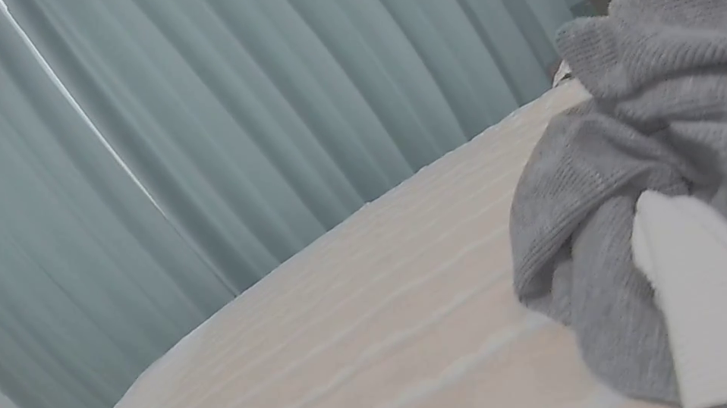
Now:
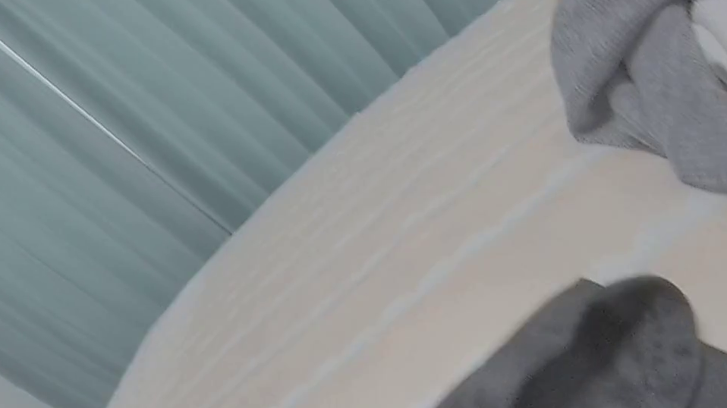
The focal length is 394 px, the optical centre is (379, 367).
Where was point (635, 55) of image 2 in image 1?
[577, 241]
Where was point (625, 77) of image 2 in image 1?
[567, 257]
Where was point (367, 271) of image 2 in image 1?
[327, 392]
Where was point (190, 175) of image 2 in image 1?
[206, 231]
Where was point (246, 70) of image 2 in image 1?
[273, 143]
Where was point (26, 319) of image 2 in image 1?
[27, 334]
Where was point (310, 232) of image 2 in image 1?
[296, 327]
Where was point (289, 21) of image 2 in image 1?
[319, 103]
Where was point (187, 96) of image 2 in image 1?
[215, 157]
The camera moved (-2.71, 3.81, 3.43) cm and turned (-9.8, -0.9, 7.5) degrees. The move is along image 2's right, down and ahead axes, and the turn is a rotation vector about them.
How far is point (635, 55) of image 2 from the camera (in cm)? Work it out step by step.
In image 1: (577, 241)
Lens distortion: too large to triangulate
Estimated depth: about 13.0 cm
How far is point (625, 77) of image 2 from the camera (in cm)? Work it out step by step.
In image 1: (567, 257)
Lens distortion: too large to triangulate
Estimated depth: about 14.4 cm
